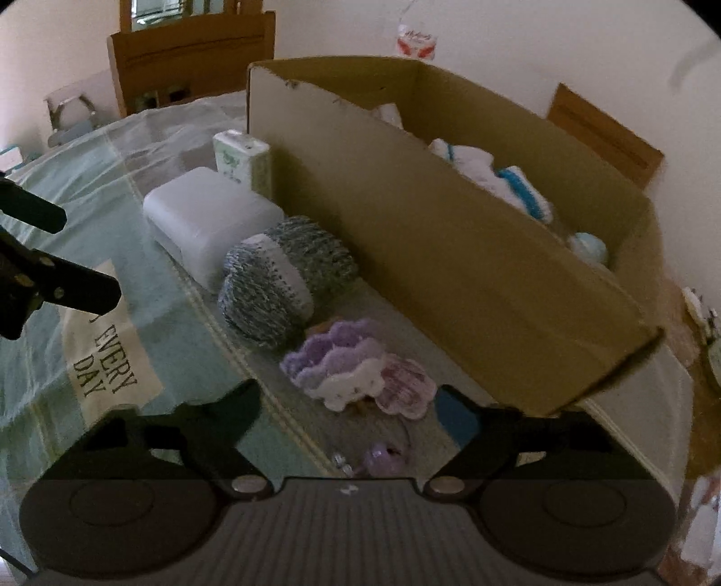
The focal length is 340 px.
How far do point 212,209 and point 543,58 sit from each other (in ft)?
3.333

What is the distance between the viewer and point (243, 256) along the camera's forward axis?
0.157 metres

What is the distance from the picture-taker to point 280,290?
0.159 meters

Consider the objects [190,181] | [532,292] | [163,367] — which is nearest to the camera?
[532,292]

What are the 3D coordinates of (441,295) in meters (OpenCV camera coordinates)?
(0.045, -0.006, 0.171)

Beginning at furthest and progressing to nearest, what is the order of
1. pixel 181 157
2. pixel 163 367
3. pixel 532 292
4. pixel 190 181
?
1. pixel 181 157
2. pixel 190 181
3. pixel 163 367
4. pixel 532 292

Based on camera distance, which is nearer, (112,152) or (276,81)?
(276,81)

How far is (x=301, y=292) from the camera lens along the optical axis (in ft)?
0.545

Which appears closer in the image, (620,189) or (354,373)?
(354,373)

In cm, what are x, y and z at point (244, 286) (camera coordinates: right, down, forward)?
(-5.3, -1.0, 15.3)

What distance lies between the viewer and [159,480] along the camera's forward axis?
0.165 feet

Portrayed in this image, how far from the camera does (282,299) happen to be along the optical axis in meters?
0.160

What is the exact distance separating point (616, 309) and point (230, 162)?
234mm

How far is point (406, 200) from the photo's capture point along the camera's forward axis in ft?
0.501

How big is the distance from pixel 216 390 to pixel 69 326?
0.388ft

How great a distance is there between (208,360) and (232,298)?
4.0 centimetres

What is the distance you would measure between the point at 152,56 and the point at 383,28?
0.908 m

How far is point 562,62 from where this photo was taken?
60.8 centimetres

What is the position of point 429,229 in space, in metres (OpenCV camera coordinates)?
(0.035, -0.037, 0.152)

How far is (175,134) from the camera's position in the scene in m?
0.322

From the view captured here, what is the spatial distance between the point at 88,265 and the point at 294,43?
5.519 feet

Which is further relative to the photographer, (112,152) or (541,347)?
(112,152)

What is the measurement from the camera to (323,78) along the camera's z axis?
23.8cm
